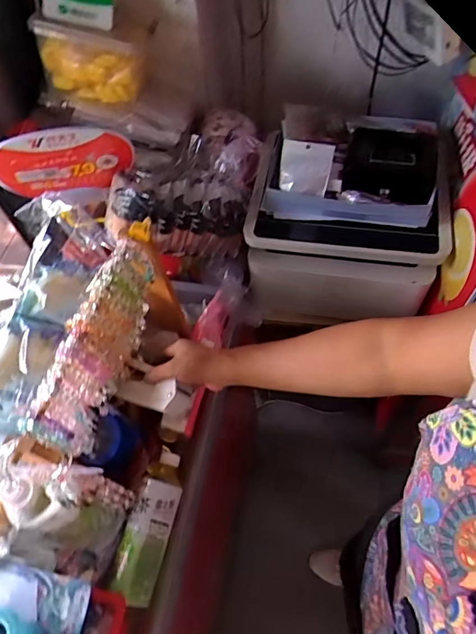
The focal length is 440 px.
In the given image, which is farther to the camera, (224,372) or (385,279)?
(385,279)

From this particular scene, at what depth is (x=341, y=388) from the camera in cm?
52.8

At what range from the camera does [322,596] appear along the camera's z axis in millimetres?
1217

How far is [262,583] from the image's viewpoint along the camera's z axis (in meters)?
1.22

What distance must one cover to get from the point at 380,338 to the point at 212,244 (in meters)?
0.47

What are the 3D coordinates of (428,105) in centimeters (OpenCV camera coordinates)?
(43.6, -48.5, 101.1)

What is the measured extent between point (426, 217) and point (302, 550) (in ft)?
3.26

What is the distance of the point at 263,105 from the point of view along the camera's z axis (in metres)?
1.03

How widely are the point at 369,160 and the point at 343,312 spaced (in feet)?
1.06

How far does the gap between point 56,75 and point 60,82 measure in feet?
0.04

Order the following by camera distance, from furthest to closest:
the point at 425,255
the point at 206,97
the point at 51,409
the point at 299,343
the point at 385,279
the point at 206,97 → the point at 385,279 → the point at 425,255 → the point at 299,343 → the point at 51,409

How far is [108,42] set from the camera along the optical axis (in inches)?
29.84

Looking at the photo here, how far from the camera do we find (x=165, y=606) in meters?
0.67

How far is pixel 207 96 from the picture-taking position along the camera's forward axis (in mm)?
973

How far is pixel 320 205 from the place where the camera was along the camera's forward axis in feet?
2.70

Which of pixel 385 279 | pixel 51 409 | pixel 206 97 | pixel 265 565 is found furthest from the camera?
pixel 265 565

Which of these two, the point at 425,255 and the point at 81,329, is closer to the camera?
the point at 81,329

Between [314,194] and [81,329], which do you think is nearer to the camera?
[81,329]

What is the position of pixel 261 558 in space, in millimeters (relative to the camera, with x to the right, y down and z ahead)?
(67, 682, 1248)

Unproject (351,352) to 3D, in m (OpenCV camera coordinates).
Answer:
(0.129, 0.040, 0.504)

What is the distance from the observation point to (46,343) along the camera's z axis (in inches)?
25.68

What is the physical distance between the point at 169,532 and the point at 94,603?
0.402 feet

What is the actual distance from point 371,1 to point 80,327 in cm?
102.5
